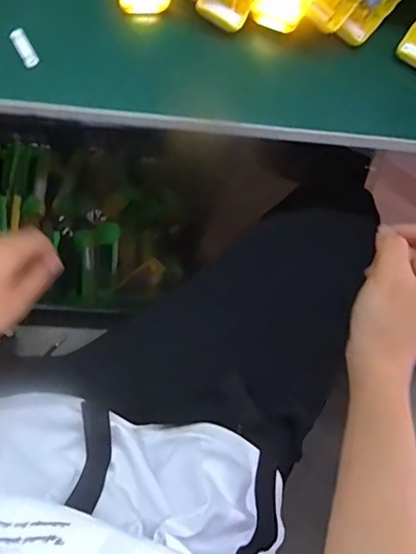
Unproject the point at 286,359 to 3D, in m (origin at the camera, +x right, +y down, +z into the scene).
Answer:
(0.070, 0.074, 0.464)

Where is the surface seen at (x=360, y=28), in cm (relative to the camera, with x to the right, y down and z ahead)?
(13.2, -21.8, 43.0)

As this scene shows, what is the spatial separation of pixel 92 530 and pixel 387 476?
0.200m

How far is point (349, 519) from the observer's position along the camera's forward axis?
14.39 inches

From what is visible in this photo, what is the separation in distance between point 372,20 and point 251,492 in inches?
16.75

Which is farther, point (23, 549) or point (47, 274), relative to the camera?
point (47, 274)

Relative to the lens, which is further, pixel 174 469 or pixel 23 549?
pixel 174 469

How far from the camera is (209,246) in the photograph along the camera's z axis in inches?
35.27

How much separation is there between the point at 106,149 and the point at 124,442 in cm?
85.7

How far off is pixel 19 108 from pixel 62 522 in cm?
32.4

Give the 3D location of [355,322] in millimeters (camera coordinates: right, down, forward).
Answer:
(108, 33, 382)

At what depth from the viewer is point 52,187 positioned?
1.104 m

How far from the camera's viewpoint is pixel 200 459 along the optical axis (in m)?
0.436

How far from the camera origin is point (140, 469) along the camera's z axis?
0.438 metres

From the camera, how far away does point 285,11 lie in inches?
16.31

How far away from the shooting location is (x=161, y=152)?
118.7 cm

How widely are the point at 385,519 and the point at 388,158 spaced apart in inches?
31.74

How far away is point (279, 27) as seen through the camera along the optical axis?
0.417 meters

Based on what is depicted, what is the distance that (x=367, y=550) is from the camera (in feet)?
1.144

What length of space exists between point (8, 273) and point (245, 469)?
0.878ft
